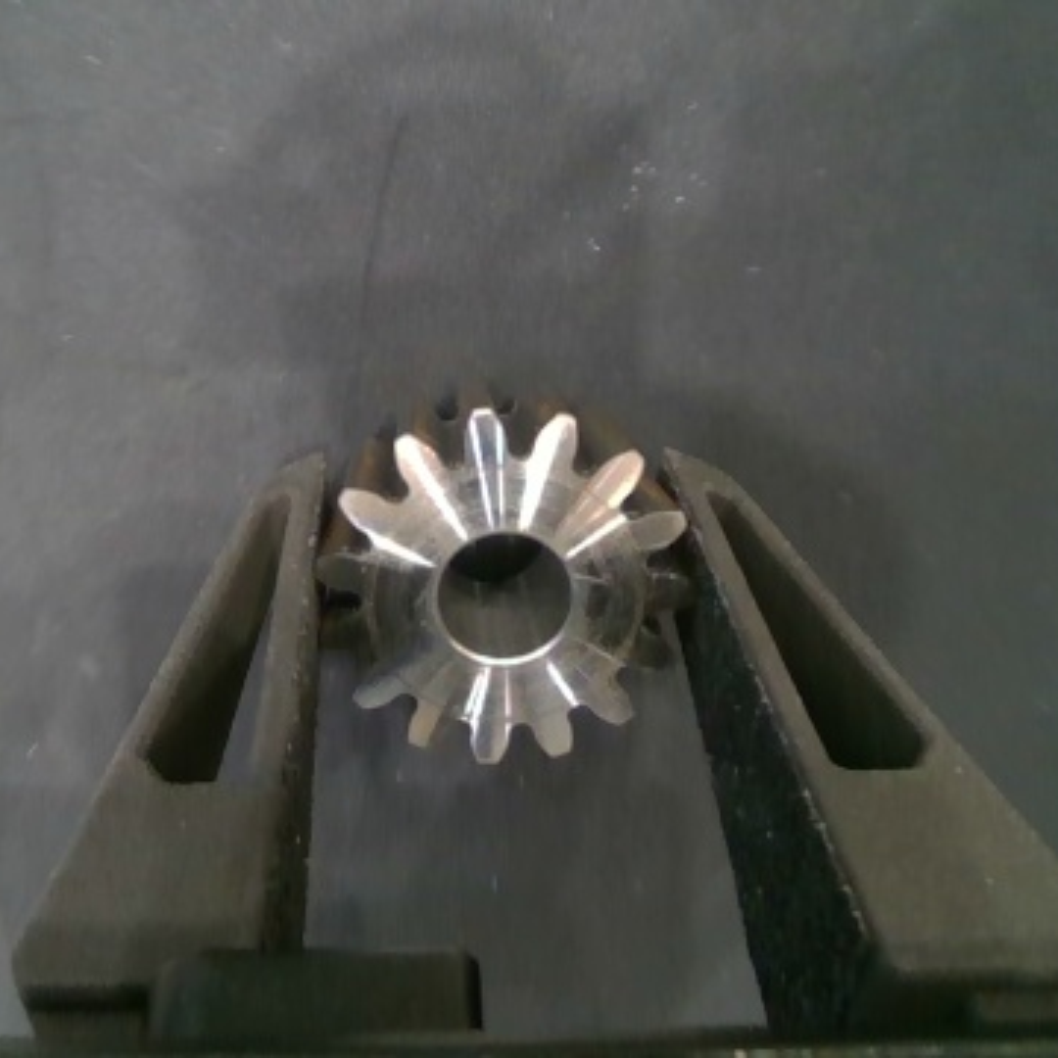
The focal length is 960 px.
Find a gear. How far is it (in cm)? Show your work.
Location: (498, 577)
Opposite edges: (473, 746), (514, 455)
Span in the image = √((514 - 473)² + (746 - 455)²) = 294 px
Actual span ≈ 3.4 cm
Depth = focal length × actual span / span in the image = 960 × 3.4 / 294 = 11.1 cm
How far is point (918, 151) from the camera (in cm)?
11.7
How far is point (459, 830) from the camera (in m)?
0.15
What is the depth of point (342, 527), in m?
0.11
